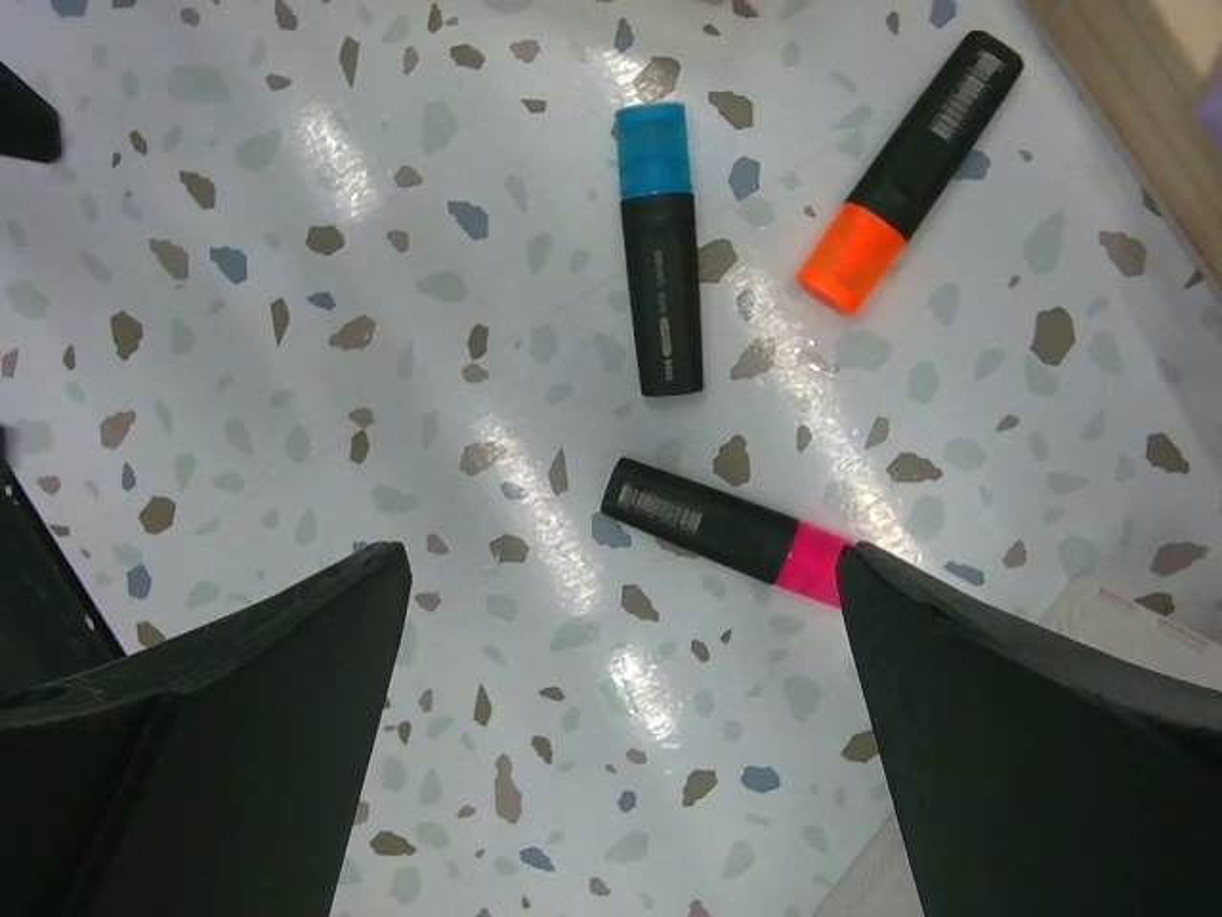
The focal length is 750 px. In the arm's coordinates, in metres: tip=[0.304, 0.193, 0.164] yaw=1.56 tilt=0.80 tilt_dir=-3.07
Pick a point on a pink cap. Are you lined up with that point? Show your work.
Pink cap: at (808, 574)
Where the gripper would land, going straight down: (653, 489)
Error right in the image: about 0.059 m
Error up in the image: about -0.031 m
Image right, in the arm's axes = (cos(yaw), sin(yaw)) = (cos(1.56), sin(1.56)) = (0.011, 1.000)
Image up, in the arm's axes = (-sin(yaw), cos(yaw)) = (-1.000, 0.011)
Move = error right * image right + error up * image up = 0.059 * (0.011, 1.000) + (-0.031) * (-1.000, 0.011) = (0.032, 0.059) m
New position = tip + move = (0.304, 0.193) + (0.032, 0.059) = (0.336, 0.252) m
Distance to move = sqrt(0.032^2 + 0.059^2) = 0.067 m
Lined up (within 0.02 m)? 0.067 >= 0.02, so no
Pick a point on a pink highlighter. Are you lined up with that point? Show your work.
Pink highlighter: at (760, 543)
Where the gripper would land, going straight down: (653, 489)
Error right in the image: about 0.041 m
Error up in the image: about -0.020 m
Image right, in the arm's axes = (cos(yaw), sin(yaw)) = (cos(1.56), sin(1.56)) = (0.011, 1.000)
Image up, in the arm's axes = (-sin(yaw), cos(yaw)) = (-1.000, 0.011)
Move = error right * image right + error up * image up = 0.041 * (0.011, 1.000) + (-0.020) * (-1.000, 0.011) = (0.020, 0.041) m
New position = tip + move = (0.304, 0.193) + (0.020, 0.041) = (0.324, 0.234) m
Distance to move = sqrt(0.020^2 + 0.041^2) = 0.046 m
Lined up (within 0.02 m)? 0.046 >= 0.02, so no
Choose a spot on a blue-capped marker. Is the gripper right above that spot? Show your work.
Blue-capped marker: at (655, 167)
Where the gripper would land, going straight down: (653, 489)
Error right in the image: about 0.002 m
Error up in the image: about 0.117 m
Image right, in the arm's axes = (cos(yaw), sin(yaw)) = (cos(1.56), sin(1.56)) = (0.011, 1.000)
Image up, in the arm's axes = (-sin(yaw), cos(yaw)) = (-1.000, 0.011)
Move = error right * image right + error up * image up = 0.002 * (0.011, 1.000) + 0.117 * (-1.000, 0.011) = (-0.117, 0.003) m
New position = tip + move = (0.304, 0.193) + (-0.117, 0.003) = (0.187, 0.196) m
Distance to move = sqrt((-0.117)^2 + 0.003^2) = 0.117 m
Lined up (within 0.02 m)? 0.117 >= 0.02, so no
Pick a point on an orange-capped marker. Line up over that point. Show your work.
Orange-capped marker: at (902, 186)
Where the gripper would land, going straight down: (653, 489)
Error right in the image: about 0.088 m
Error up in the image: about 0.109 m
Image right, in the arm's axes = (cos(yaw), sin(yaw)) = (cos(1.56), sin(1.56)) = (0.011, 1.000)
Image up, in the arm's axes = (-sin(yaw), cos(yaw)) = (-1.000, 0.011)
Move = error right * image right + error up * image up = 0.088 * (0.011, 1.000) + 0.109 * (-1.000, 0.011) = (-0.108, 0.089) m
New position = tip + move = (0.304, 0.193) + (-0.108, 0.089) = (0.196, 0.282) m
Distance to move = sqrt((-0.108)^2 + 0.089^2) = 0.140 m
Lined up to begin with (within 0.02 m)? 0.140 >= 0.02, so no
